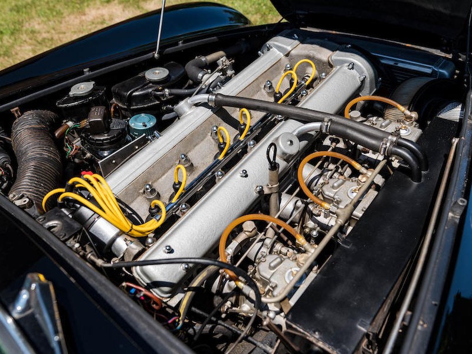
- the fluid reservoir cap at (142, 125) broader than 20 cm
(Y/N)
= N
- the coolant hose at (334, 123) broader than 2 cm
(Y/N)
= Y
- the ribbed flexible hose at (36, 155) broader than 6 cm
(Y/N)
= Y
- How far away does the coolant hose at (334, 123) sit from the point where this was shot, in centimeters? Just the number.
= 129.7
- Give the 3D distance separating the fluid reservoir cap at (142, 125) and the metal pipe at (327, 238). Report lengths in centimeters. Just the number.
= 54.3
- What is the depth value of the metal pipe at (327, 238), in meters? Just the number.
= 1.152
